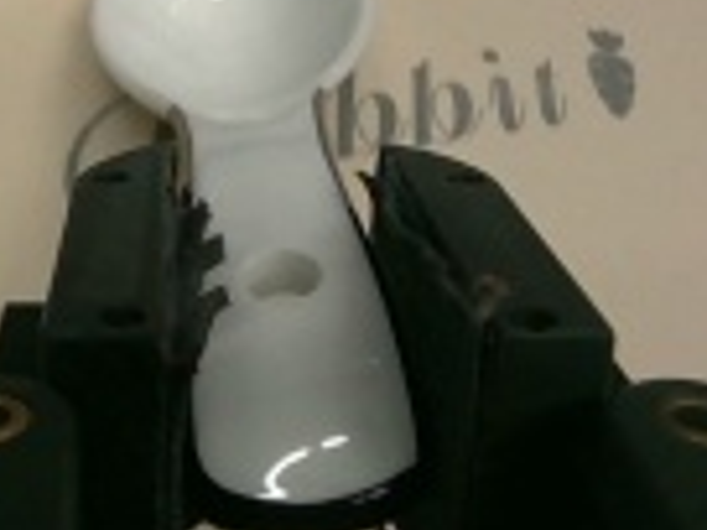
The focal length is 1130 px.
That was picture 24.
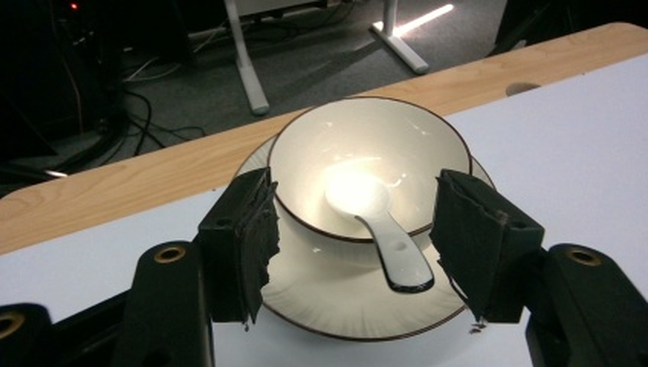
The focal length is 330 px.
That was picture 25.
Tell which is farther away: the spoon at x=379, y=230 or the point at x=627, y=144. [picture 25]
the point at x=627, y=144
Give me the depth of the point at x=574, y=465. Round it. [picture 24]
about 3 inches
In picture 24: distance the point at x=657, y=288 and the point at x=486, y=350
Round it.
about 4 inches
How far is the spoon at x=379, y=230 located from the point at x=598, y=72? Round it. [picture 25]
about 14 inches
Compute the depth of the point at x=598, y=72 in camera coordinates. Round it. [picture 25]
about 14 inches
